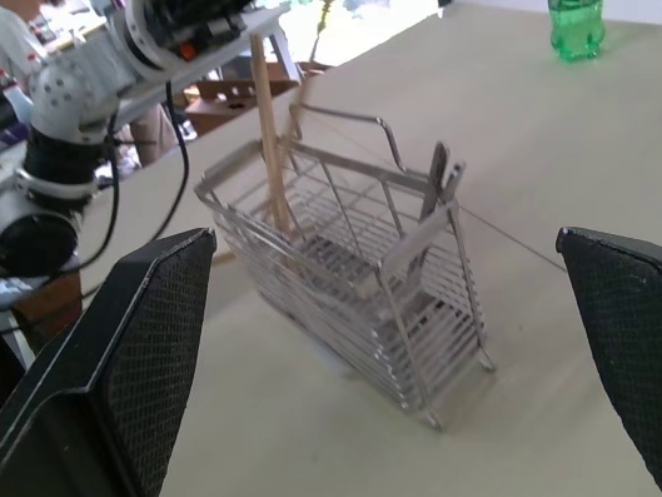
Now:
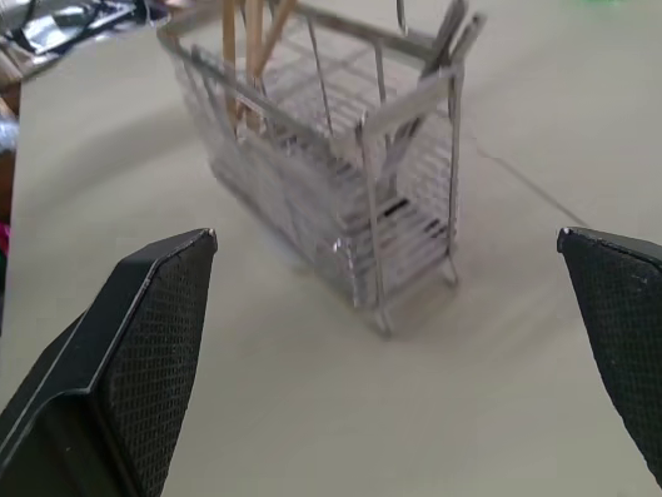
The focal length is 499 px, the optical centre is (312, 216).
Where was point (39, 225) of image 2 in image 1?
hidden
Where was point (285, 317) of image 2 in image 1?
[344, 424]
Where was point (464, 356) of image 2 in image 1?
[512, 442]
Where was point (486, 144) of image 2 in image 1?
[499, 225]
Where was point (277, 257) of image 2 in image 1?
[327, 365]
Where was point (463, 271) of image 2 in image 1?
[498, 357]
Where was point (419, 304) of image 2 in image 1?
[463, 395]
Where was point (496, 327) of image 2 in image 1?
[537, 409]
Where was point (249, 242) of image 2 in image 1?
[300, 354]
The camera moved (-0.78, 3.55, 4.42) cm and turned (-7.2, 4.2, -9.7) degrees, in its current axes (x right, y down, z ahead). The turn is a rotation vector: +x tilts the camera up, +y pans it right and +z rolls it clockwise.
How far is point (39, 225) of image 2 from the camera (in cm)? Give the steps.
Match in image 1: hidden, so can't triangulate
Depth ≈ 42.3 cm
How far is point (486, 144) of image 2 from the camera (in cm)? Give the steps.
Match in image 1: (499, 225)
Lens distortion: small
Corrected for the turn = (499, 225) rotated by (7.2, -4.2, 9.7) degrees = (460, 191)
Shift in y = 191 - 144 = 47 px
Pixels from centre = 191 - 216 = -25 px
Depth = (focal length × move down - pixels from centre × move ahead) / shift = (499 × 3.55 - (-25) × 4.42) / 47 = (1771.45 - (-110.5)) / 47 = 1881.95 / 47 = 40.0 cm
